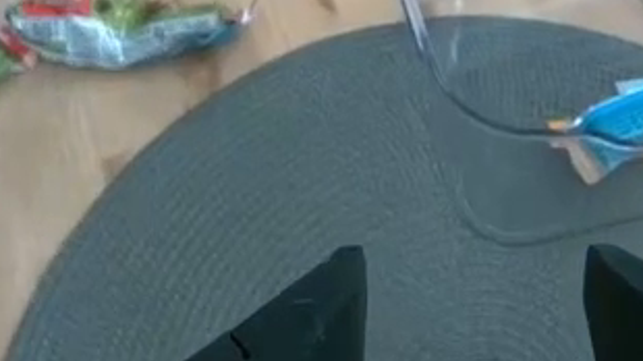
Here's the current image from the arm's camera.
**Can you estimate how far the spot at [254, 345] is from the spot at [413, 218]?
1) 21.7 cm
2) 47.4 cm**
1

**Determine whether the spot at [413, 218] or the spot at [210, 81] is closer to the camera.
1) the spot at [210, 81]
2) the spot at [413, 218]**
2

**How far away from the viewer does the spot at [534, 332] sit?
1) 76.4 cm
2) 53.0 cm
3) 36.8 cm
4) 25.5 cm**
4

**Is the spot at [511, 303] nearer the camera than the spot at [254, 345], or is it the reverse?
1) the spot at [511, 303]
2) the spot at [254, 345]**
2

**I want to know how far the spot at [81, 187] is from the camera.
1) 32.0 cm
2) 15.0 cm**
1

